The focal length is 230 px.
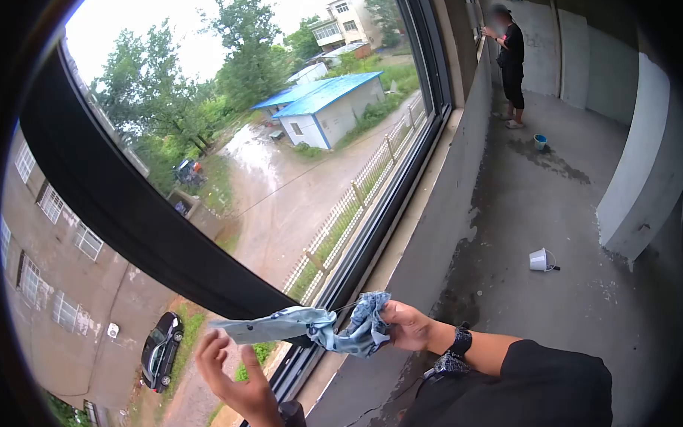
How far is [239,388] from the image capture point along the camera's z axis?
0.18 m

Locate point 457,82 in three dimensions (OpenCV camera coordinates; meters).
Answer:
(0.561, -0.658, 0.892)

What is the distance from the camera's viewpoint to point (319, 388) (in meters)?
0.45

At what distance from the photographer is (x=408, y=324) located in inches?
12.31

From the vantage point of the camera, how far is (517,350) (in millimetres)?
253

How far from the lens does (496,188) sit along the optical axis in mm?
1703

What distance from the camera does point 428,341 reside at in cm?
32.0

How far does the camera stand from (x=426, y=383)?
0.46 metres

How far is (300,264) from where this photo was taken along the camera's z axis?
5.68 meters

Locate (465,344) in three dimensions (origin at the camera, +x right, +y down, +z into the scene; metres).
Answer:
(0.210, 0.219, 0.300)

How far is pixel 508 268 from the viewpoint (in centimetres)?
131.3

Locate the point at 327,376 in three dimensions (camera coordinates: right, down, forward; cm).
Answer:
(-4.0, 39.8, 46.2)
